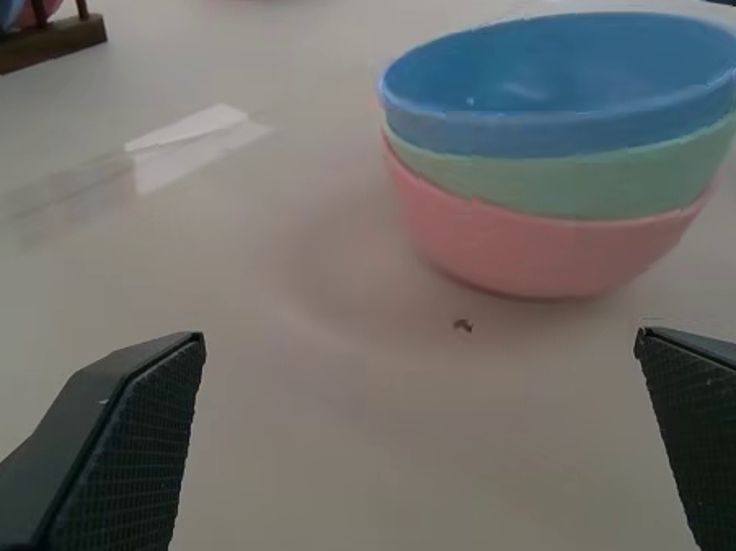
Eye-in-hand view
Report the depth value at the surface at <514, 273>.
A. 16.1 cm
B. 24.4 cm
B
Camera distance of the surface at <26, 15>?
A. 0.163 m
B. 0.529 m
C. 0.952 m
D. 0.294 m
B
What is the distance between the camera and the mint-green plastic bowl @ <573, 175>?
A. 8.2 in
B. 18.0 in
A
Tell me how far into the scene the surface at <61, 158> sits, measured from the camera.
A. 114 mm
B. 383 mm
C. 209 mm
B
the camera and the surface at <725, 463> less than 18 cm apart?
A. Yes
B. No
A
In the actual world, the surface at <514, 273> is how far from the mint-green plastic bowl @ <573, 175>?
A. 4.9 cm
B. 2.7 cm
A
